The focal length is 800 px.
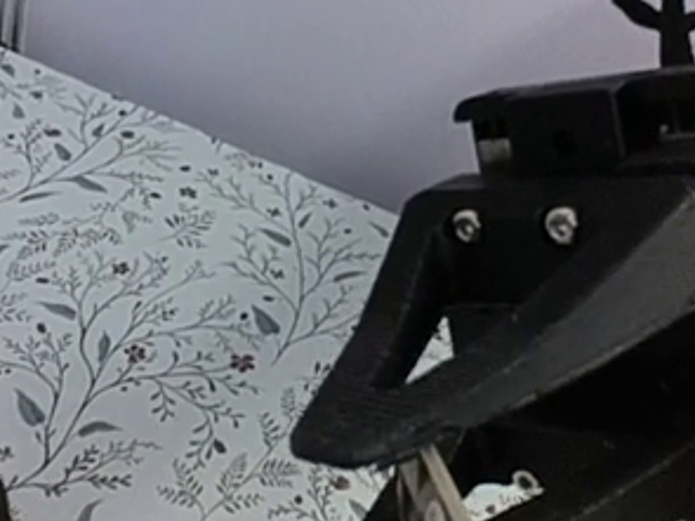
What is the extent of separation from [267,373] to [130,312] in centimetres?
10.9

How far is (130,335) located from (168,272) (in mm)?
79

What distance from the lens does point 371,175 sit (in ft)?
2.731

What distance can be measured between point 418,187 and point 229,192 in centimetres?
20.4

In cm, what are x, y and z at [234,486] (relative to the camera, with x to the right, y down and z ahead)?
(-6.9, 14.0, 48.1)

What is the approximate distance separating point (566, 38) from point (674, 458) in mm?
625

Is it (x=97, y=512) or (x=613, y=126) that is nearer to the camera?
(x=613, y=126)

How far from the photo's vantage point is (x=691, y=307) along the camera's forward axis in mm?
132

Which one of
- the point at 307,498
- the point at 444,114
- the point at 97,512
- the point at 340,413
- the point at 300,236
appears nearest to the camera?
the point at 340,413

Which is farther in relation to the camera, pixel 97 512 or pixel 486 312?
pixel 97 512

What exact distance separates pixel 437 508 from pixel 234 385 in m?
0.449

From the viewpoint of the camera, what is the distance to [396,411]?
0.115 m

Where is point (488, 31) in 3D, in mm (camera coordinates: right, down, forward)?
(132, -210, 716)

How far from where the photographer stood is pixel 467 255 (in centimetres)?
16.0

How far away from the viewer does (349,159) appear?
829mm

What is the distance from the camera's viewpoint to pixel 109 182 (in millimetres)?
693

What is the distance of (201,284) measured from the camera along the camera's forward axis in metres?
0.620

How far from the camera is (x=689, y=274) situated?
0.130 m

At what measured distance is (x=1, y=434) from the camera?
0.458m

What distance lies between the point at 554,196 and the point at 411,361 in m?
0.042

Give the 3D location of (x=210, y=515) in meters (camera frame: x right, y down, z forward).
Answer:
(-0.080, 0.153, 0.461)

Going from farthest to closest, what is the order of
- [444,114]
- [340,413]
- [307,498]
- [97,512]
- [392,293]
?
[444,114]
[307,498]
[97,512]
[392,293]
[340,413]

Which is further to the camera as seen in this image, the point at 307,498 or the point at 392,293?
the point at 307,498
